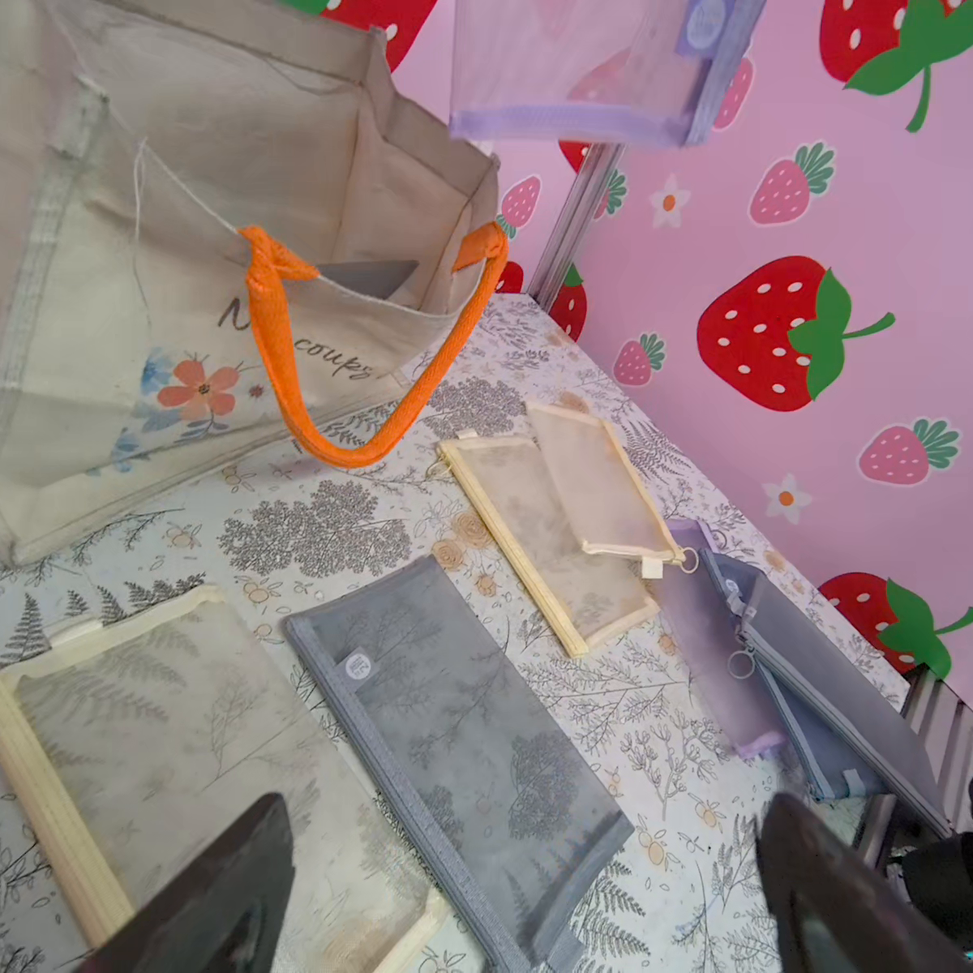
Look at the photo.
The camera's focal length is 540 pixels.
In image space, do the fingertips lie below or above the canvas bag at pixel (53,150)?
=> below
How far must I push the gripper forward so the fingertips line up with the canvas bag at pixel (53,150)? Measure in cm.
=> 16.4
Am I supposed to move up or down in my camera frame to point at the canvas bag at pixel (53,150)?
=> up
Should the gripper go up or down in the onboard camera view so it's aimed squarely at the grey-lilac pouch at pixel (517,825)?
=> down
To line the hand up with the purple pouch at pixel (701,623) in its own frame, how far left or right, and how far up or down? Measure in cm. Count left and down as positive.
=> (-15.2, 22.6)
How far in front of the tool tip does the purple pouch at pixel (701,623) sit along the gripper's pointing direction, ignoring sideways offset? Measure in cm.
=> 33.4
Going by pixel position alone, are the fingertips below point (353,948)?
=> no
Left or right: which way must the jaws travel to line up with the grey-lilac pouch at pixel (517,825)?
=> left
